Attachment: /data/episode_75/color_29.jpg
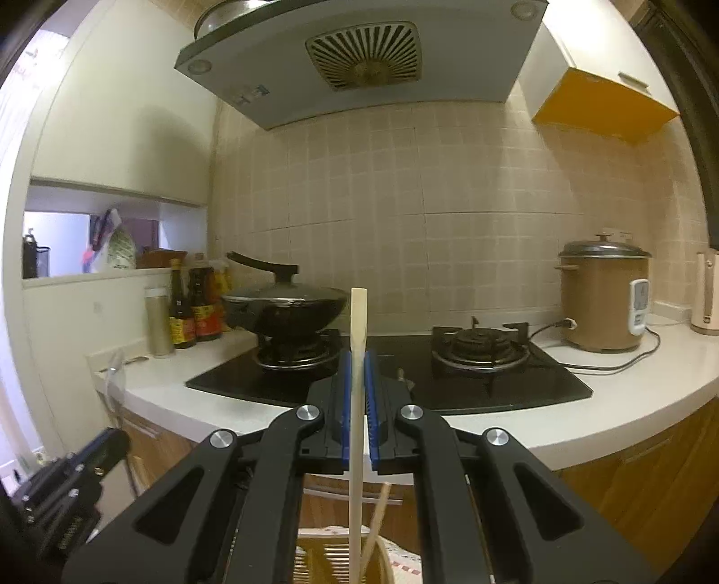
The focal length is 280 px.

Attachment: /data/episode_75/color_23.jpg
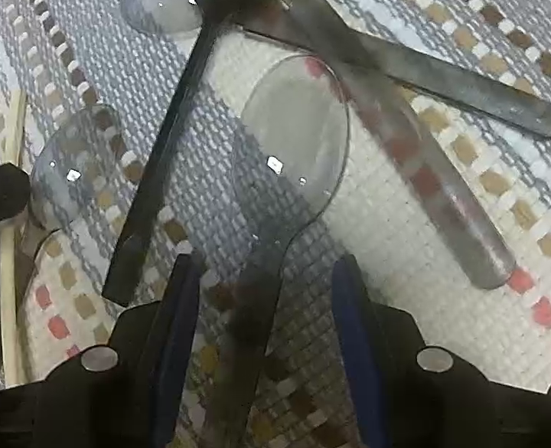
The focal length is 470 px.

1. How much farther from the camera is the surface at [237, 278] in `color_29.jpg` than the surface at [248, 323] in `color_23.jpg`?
829 mm
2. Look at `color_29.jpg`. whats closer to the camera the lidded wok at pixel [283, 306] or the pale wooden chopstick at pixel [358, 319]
The pale wooden chopstick
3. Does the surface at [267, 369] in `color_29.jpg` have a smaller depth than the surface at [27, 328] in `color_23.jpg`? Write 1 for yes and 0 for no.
0
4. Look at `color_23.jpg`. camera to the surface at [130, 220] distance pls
144 mm
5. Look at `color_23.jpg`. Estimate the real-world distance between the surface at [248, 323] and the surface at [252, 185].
41 mm
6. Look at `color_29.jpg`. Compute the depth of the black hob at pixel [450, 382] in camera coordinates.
435 mm
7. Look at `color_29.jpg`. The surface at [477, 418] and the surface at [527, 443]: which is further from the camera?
The surface at [477, 418]
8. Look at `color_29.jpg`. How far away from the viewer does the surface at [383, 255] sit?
845 mm
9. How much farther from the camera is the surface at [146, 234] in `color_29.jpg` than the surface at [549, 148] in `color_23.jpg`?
862 mm
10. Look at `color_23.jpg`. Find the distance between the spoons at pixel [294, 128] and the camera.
142 mm
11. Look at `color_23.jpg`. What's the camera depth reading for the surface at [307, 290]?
134 mm
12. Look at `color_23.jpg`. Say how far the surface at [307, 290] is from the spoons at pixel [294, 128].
49 mm
